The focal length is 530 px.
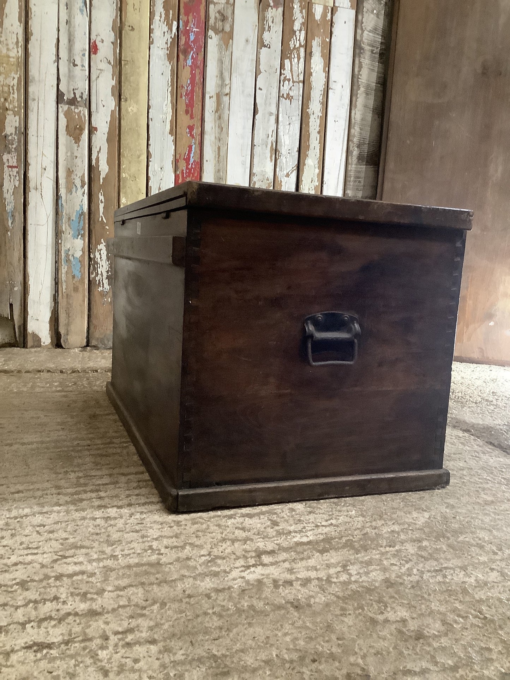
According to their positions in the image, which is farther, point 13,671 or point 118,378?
point 118,378

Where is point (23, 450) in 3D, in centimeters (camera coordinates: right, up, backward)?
(-51, -24, -117)

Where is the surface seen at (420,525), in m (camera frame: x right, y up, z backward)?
(0.29, -0.32, -0.93)

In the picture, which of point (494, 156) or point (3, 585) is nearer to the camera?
point (3, 585)

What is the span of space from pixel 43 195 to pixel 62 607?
1957 millimetres

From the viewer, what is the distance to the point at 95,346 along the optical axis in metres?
2.41

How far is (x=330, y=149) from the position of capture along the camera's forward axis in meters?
2.55

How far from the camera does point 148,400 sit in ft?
3.78

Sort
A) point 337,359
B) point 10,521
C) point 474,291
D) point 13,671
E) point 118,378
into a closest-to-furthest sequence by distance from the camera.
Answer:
1. point 13,671
2. point 10,521
3. point 337,359
4. point 118,378
5. point 474,291

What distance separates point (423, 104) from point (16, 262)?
1.92 meters

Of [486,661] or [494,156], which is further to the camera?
[494,156]

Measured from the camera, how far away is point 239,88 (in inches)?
93.6

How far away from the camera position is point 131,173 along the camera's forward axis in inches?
91.8

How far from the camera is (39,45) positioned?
215cm

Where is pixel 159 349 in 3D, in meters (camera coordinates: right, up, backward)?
(-0.19, -0.02, -1.07)

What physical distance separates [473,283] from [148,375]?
1.72 meters

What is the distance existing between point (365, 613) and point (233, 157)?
2120 mm

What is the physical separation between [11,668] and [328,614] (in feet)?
1.22

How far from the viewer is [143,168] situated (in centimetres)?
234

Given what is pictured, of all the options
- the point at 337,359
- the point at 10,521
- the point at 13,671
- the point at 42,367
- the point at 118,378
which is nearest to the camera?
the point at 13,671

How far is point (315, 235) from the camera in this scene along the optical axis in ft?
3.15

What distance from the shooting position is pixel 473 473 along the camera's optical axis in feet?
3.86

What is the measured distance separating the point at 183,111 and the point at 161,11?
41cm
